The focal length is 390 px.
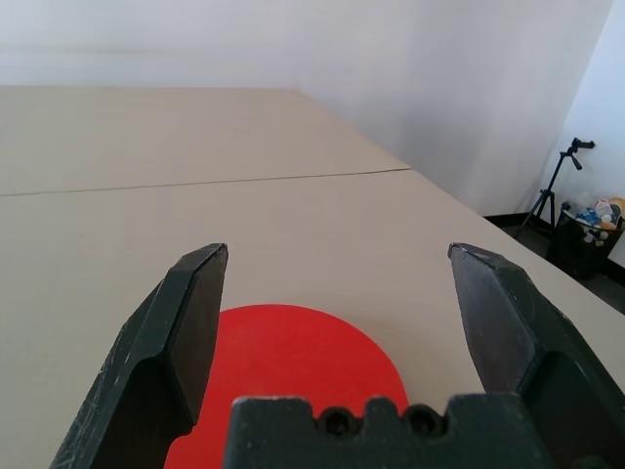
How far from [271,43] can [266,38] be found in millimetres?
19

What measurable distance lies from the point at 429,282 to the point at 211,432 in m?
0.21

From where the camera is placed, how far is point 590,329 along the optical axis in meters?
0.29

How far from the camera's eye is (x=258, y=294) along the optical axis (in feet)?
0.98

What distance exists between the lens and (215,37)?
2.976 ft

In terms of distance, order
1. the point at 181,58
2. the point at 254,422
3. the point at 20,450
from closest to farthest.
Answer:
1. the point at 254,422
2. the point at 20,450
3. the point at 181,58

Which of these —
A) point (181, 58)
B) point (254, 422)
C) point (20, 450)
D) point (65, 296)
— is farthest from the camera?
point (181, 58)

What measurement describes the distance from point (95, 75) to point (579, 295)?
981mm

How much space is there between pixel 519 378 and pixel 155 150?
573mm

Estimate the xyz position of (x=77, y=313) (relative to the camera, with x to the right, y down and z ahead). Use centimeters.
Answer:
(-16.3, 5.6, 26.8)

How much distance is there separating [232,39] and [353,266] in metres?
0.80

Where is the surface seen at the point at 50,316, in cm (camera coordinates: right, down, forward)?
(-17.9, 5.7, 26.3)

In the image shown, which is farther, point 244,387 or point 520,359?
point 244,387

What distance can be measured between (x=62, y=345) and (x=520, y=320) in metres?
0.26

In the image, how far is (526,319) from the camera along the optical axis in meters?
0.08

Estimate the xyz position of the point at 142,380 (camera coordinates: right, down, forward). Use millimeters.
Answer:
(-33, 29, 76)

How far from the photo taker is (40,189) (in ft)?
1.42

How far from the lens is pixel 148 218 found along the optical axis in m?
0.39

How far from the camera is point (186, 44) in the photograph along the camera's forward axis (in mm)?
891

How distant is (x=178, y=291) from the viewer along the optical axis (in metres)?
0.09

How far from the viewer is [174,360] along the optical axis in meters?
0.08

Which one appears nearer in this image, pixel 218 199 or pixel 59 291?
pixel 59 291

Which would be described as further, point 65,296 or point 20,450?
point 65,296
